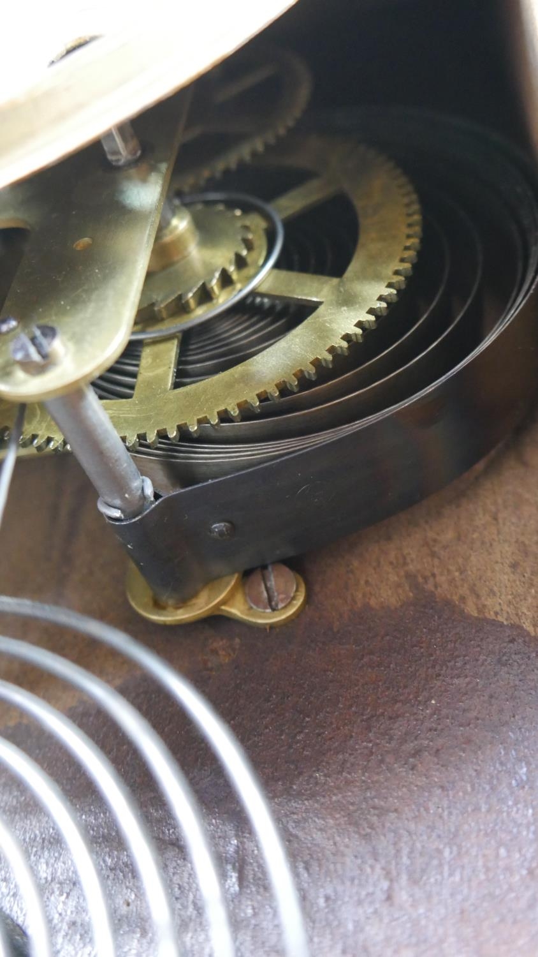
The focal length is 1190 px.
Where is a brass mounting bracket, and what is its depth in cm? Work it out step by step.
Position in the image: (211, 603)
Endpoints: (129, 599), (303, 607)
Span in pixels = √((303 − 129)² + (607 − 599)²) = 174 px
Real span ≈ 2.1 cm
Depth = focal length × real span / span in pixels = 1190 × 2.1 / 174 = 14.4 cm
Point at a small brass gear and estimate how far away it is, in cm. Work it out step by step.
Position in the image: (200, 261)
Endpoints: (136, 321), (255, 212)
Span in pixels = √((255 − 136)² + (321 − 212)²) = 161 px
Real span ≈ 2.1 cm
Depth = focal length × real span / span in pixels = 1190 × 2.1 / 161 = 15.5 cm
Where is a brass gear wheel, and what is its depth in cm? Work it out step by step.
Position in the image: (315, 292)
Endpoints: (37, 447), (410, 185)
Span in pixels = √((410 − 37)² + (447 − 185)²) = 456 px
Real span ≈ 5.6 cm
Depth = focal length × real span / span in pixels = 1190 × 5.6 / 456 = 14.6 cm
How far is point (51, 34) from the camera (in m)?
0.13
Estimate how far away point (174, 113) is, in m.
0.16
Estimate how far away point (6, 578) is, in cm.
16.2
